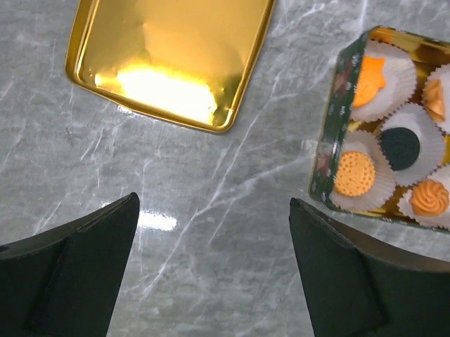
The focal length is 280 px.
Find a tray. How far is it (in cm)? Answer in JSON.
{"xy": [174, 61], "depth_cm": 28.2}
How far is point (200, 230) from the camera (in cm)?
29.8
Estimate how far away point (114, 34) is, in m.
0.278
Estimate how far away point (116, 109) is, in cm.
28.3
